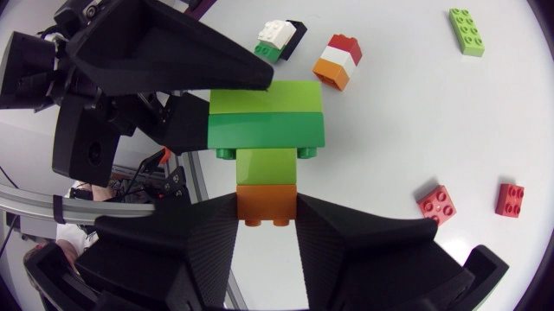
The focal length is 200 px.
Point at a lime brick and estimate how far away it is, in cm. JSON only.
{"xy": [266, 165], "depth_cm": 10.1}
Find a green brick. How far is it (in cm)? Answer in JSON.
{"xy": [291, 96], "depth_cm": 10.4}
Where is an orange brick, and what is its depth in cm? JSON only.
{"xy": [266, 201], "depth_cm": 9.9}
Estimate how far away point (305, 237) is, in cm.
7.9
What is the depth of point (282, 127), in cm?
10.2
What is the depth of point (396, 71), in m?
0.18
